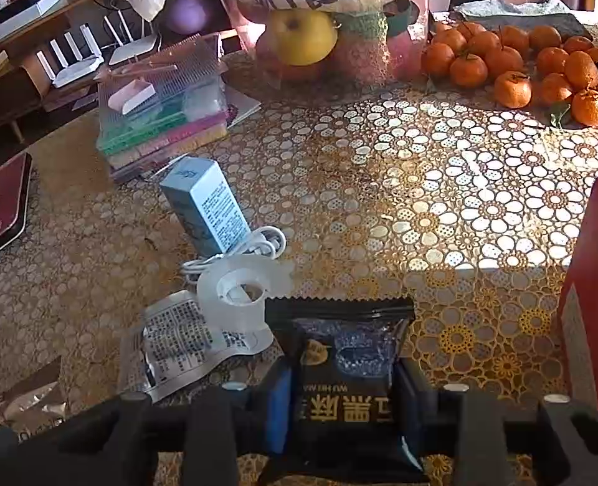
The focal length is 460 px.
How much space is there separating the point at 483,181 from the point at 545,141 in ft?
0.244

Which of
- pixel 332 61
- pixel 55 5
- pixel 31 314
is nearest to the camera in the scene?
pixel 31 314

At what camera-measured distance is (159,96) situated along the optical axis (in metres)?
0.426

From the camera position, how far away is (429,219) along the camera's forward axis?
1.020 ft

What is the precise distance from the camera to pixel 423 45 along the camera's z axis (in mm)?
415

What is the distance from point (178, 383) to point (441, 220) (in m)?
0.202

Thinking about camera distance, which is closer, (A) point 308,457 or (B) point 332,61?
(A) point 308,457

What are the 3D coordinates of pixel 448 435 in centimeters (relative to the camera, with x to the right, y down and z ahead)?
(3.1, 4.1, 9.0)

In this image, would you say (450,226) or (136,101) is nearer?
(450,226)

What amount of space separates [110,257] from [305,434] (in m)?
0.305

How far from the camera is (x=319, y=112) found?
427 millimetres

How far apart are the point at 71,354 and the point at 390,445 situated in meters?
0.285

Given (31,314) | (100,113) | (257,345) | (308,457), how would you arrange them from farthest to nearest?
(100,113), (31,314), (257,345), (308,457)

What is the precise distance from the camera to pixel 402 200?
32.8cm

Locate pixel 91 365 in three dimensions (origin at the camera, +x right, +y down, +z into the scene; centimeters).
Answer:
(-15.2, 8.6, 30.5)

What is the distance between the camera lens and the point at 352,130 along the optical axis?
1.302 feet

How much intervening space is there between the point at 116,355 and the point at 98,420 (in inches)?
9.69

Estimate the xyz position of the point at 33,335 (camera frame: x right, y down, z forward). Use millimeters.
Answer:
(-225, 75, 340)

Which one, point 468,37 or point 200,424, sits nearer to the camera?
point 200,424

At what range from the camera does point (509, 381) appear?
22.3 cm

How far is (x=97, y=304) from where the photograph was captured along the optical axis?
0.342 m

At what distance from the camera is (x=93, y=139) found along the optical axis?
52.5 centimetres

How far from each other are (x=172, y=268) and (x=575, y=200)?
0.300 m
